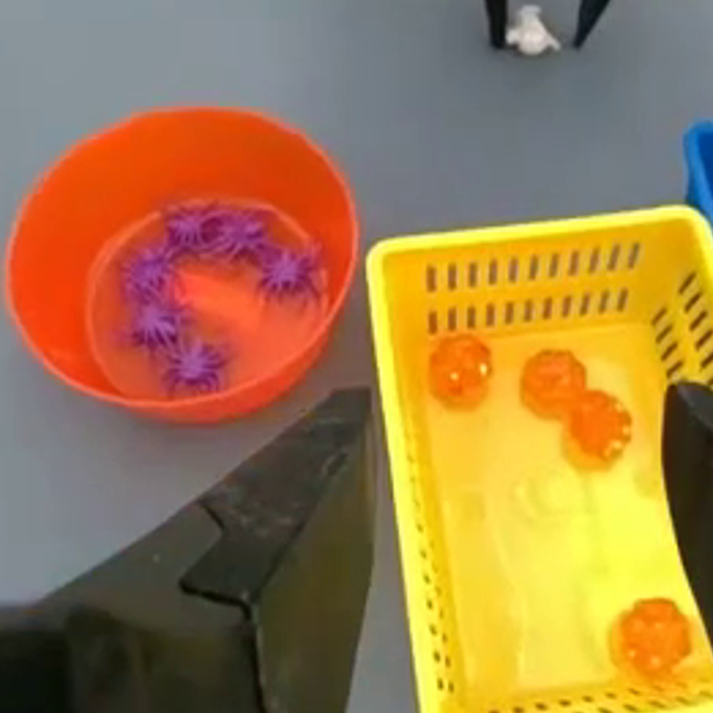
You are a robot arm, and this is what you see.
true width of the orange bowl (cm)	11.6
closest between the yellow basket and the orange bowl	yellow basket
